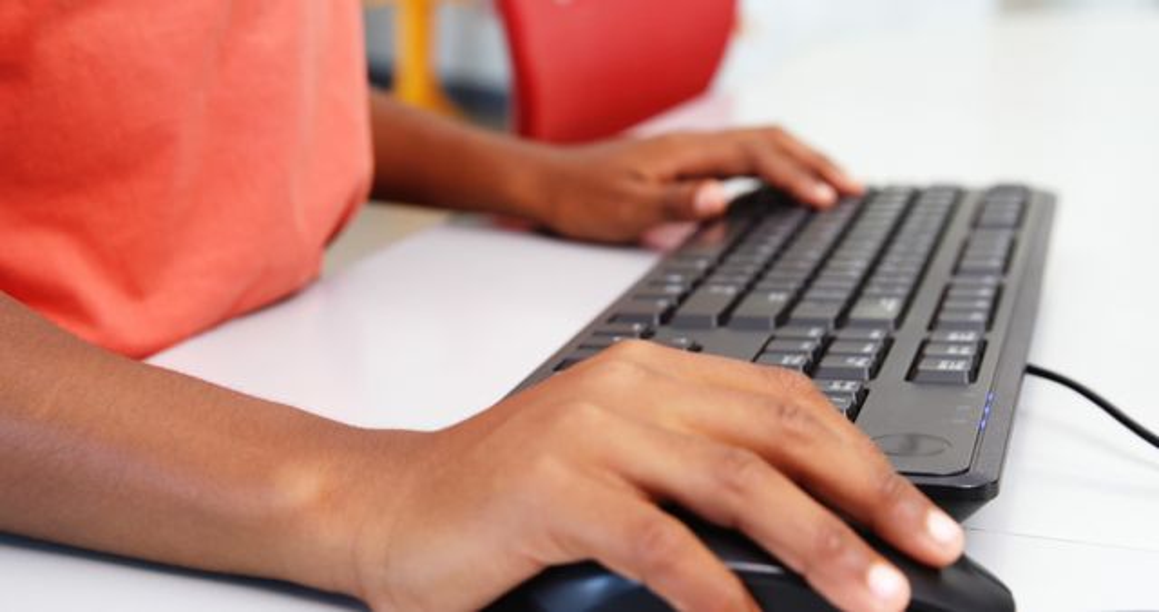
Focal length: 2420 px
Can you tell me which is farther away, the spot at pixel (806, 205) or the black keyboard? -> The spot at pixel (806, 205).
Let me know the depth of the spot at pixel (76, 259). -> About 95.5 cm.
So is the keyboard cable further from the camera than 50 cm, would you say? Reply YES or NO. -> YES.
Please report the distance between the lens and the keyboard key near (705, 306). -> About 97.7 cm.
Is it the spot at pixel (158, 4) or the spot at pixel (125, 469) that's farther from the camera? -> The spot at pixel (158, 4).
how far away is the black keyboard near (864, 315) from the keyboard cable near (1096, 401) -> About 10.3 cm.
